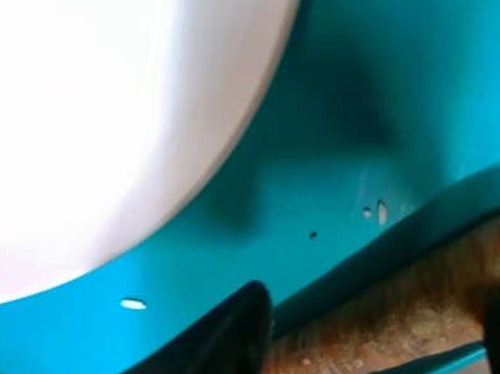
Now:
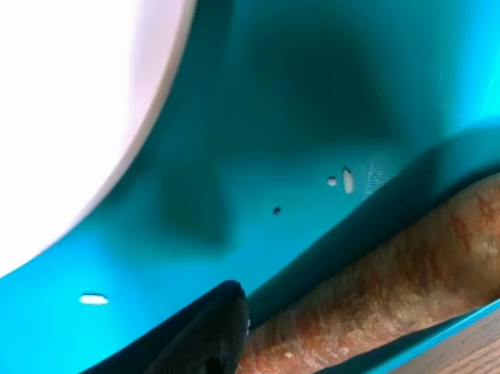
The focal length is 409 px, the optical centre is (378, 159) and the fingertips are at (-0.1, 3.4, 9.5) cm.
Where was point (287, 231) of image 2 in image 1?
[317, 250]
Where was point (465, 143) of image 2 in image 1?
[487, 181]
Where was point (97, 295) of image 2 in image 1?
[137, 301]
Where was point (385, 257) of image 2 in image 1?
[406, 274]
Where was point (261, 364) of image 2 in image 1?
[279, 369]
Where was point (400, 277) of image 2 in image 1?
[418, 291]
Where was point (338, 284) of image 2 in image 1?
[361, 298]
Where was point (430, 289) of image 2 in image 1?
[445, 305]
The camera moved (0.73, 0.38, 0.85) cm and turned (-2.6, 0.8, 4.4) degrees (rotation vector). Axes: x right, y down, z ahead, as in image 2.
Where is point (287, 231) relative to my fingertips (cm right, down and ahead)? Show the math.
In image 1: (317, 250)
Lens distortion: small
Without the rotation = (317, 250) rotated by (2.6, -0.8, -4.4) degrees = (318, 235)
Disparity in x = 318 - 287 = 31 px
Pixels from centre = 318 - 378 = -60 px
Depth = (focal length × move right - pixels from centre × move ahead) / disparity = (409 × 0.73 - (-60) × 0.85) / 31 = (298.57 - (-51)) / 31 = 349.57 / 31 = 11.3 cm
Right of the camera = (x - centre x) × depth / focal length = (287 - 378) × 11.3 / 409 = -2.5 cm
Down from the camera = (y - centre y) × depth / focal length = (231 - 159) × 11.3 / 409 = 2.0 cm
From the fingertips = (right, down, depth) - fingertips = (-2.5, 2.0, 11.3) - (-0.1, 3.4, 9.5) = (-2.4, -1.4, 1.8) cm
If I closed now, would that point be between the fingertips? no
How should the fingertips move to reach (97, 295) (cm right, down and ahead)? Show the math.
In image 1: (137, 301)
Lens distortion: small
Without the rotation = (137, 301) rotated by (2.6, -0.8, -4.4) degrees = (144, 300)
Disparity in x = 144 - 97 = 47 px
Pixels from centre = 144 - 378 = -234 px
Depth = (focal length × move right - pixels from centre × move ahead) / disparity = (409 × 0.73 - (-234) × 0.85) / 47 = (298.57 - (-198.9)) / 47 = 497.47 / 47 = 10.6 cm
Right of the camera = (x - centre x) × depth / focal length = (97 - 378) × 10.6 / 409 = -7.3 cm
Down from the camera = (y - centre y) × depth / focal length = (295 - 159) × 10.6 / 409 = 3.5 cm
From the fingertips = (right, down, depth) - fingertips = (-7.3, 3.5, 10.6) - (-0.1, 3.4, 9.5) = (-7.2, 0.1, 1.1) cm
If I closed now, would that point be between the fingertips? no
